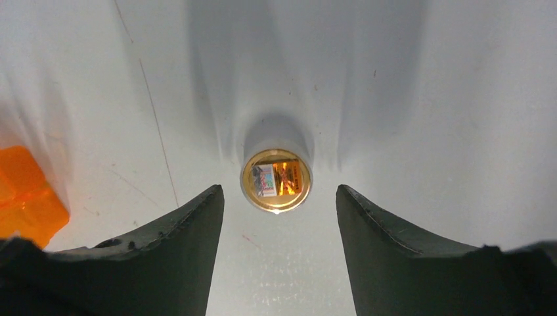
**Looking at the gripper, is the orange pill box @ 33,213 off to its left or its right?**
left

